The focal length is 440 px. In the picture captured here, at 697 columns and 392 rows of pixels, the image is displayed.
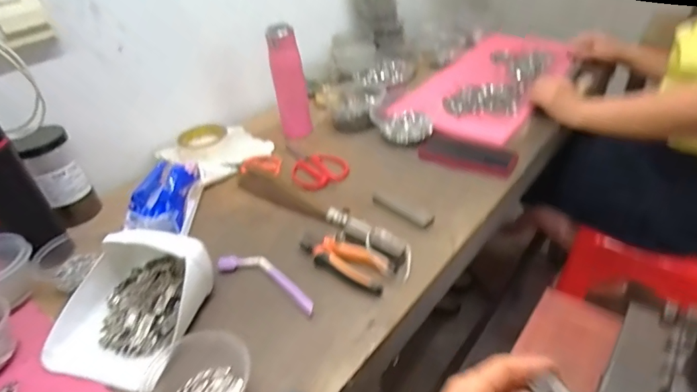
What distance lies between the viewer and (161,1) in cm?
92.2

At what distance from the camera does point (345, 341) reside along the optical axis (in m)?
0.517

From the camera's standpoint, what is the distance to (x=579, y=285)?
103.0 cm

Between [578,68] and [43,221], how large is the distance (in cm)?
111.5

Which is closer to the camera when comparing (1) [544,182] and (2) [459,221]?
(2) [459,221]

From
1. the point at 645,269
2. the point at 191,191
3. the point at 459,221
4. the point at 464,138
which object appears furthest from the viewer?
the point at 645,269

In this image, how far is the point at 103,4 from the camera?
77.5 centimetres

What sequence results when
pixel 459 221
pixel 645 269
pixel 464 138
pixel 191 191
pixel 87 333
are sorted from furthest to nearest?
pixel 645 269 > pixel 464 138 > pixel 191 191 > pixel 459 221 > pixel 87 333

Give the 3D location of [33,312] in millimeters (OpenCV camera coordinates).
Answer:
(-422, 156, 596)

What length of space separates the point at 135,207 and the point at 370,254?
0.366 meters

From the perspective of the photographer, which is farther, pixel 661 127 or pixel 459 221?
pixel 661 127

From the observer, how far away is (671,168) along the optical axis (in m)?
0.847

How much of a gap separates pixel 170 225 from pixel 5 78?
325 mm

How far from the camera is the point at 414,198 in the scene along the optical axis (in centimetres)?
71.5

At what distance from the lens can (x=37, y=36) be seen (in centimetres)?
65.9

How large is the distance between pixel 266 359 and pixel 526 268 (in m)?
1.017

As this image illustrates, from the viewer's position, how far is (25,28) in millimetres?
656

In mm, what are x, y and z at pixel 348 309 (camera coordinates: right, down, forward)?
(0, 142, 557)

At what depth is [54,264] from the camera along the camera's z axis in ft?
2.112

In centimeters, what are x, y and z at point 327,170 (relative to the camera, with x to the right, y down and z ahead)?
(-3.8, -4.5, 79.2)

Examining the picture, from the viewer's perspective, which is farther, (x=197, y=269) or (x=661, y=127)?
(x=661, y=127)

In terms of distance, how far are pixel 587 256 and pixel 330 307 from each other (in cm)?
71.9

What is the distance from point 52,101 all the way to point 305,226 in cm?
42.0
